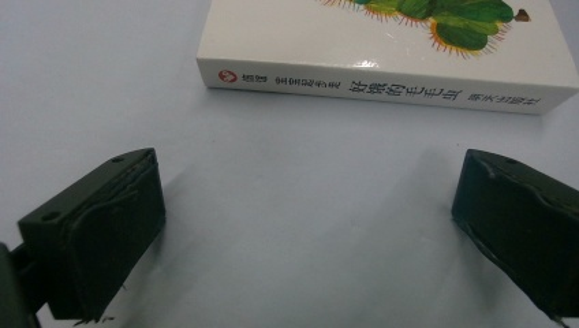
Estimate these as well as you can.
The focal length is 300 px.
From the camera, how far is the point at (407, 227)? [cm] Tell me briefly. 9.6 cm or so.
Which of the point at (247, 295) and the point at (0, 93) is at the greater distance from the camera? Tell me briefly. I'd go with the point at (0, 93).
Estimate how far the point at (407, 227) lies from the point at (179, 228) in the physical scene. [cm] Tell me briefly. Approximately 7.4 cm.
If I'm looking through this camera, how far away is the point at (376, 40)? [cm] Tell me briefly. Estimated at 10.5 cm.
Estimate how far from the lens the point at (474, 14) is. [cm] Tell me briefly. The depth is 11.1 cm.
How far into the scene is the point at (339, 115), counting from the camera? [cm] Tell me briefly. Maybe 11.2 cm.
